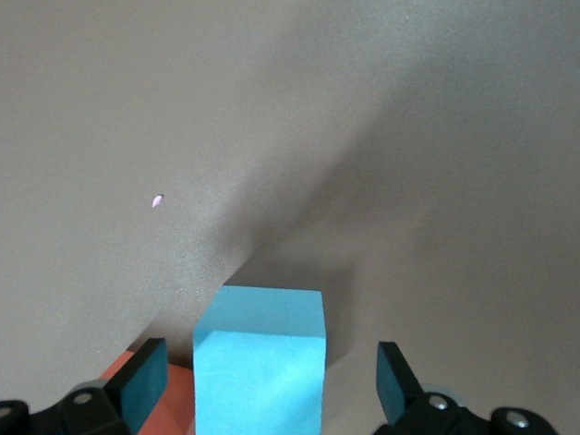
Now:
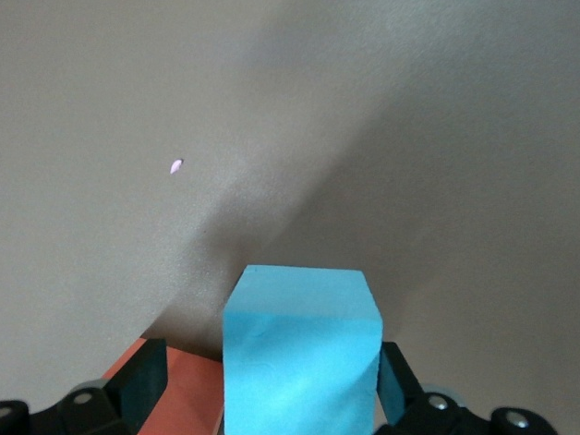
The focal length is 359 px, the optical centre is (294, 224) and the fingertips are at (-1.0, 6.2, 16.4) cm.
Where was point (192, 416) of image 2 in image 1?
[170, 419]
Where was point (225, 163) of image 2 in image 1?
[200, 198]
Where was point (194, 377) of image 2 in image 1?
[171, 385]
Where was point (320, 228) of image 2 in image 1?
[285, 253]
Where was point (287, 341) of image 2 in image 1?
[247, 355]
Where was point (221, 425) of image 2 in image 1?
[193, 426]
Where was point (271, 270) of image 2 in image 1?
[241, 290]
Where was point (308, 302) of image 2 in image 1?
[267, 320]
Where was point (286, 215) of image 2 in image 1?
[255, 242]
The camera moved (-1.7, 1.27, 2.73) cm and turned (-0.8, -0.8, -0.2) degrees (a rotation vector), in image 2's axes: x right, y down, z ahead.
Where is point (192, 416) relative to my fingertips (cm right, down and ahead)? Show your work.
Same point in image 1: (170, 419)
Lens distortion: small, but there's too little parallax to triangulate reliably
Estimated depth ≈ 16.3 cm
Right of the camera = (x - centre x) * depth / focal length = (192 - 294) * 16.3 / 359 = -4.6 cm
Down from the camera = (y - centre y) * depth / focal length = (416 - 224) * 16.3 / 359 = 8.7 cm
Offset = (right, down, depth) - fingertips = (-4.6, 8.7, 16.3) - (-1.0, 6.2, 16.4) = (-3.6, 2.5, -0.1) cm
Between the fingers? no
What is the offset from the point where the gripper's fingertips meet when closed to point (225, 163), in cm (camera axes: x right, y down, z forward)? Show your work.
Same point in image 1: (200, 198)
Lens distortion: small
Corrected for the turn = (200, 198) rotated by (0.8, 0.8, 0.2) degrees = (205, 193)
Shift in y = 193 - 163 = 30 px
Pixels from centre = 193 - 224 = -31 px
Depth = (focal length * move down - pixels from centre * move ahead) / shift = (359 * 1.27 - (-31) * 2.73) / 30 = (455.93 - (-84.63)) / 30 = 540.56 / 30 = 18.0 cm
Right of the camera = (x - centre x) * depth / focal length = (225 - 294) * 18.0 / 359 = -3.5 cm
Down from the camera = (y - centre y) * depth / focal length = (163 - 224) * 18.0 / 359 = -3.1 cm
Offset = (right, down, depth) - fingertips = (-3.5, -3.1, 18.0) - (-1.0, 6.2, 16.4) = (-2.5, -9.3, 1.6) cm
Between the fingers? no
